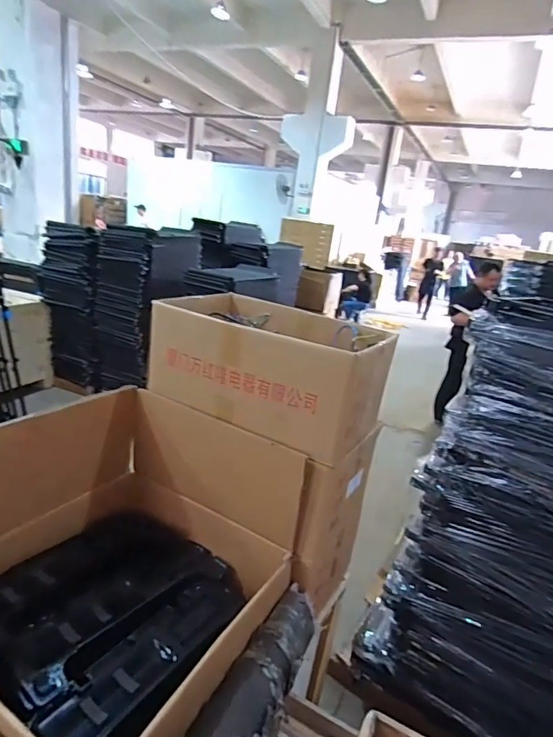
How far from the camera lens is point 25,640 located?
809 millimetres

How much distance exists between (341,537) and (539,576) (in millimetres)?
609

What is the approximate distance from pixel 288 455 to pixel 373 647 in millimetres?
1126

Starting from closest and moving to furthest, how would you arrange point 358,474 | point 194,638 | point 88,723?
point 88,723 < point 194,638 < point 358,474

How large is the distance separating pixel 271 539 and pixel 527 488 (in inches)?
28.73

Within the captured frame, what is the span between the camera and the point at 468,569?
4.571 feet

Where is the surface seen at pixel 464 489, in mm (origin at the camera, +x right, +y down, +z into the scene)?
(553, 355, 1323)

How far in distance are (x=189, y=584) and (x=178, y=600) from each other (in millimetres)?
42

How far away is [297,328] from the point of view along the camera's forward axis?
127.8 cm

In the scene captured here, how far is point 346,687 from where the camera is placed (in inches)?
66.25

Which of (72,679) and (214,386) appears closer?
(72,679)

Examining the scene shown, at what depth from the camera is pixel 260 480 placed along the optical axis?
3.519 ft

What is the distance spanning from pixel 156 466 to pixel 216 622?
1.431ft

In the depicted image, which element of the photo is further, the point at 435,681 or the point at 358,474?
the point at 435,681

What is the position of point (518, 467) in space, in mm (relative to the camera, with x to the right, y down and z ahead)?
(671, 274, 1248)

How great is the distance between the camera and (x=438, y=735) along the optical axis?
5.054ft

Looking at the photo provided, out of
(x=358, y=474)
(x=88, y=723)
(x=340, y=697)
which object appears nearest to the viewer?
(x=88, y=723)

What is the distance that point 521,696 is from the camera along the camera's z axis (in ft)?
4.61

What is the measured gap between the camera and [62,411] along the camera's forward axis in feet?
3.35

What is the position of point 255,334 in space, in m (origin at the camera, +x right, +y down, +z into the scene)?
(-0.046, -0.076, 0.990)

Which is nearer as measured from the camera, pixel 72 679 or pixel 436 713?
pixel 72 679

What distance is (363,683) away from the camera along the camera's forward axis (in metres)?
1.66

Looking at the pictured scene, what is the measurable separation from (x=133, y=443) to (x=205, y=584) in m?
0.42
